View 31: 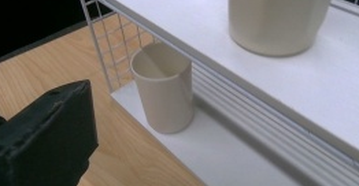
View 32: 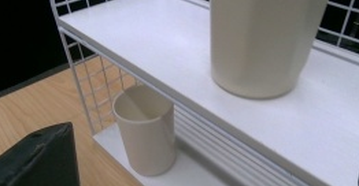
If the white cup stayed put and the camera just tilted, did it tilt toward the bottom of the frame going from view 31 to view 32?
no
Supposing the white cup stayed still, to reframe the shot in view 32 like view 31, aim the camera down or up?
down
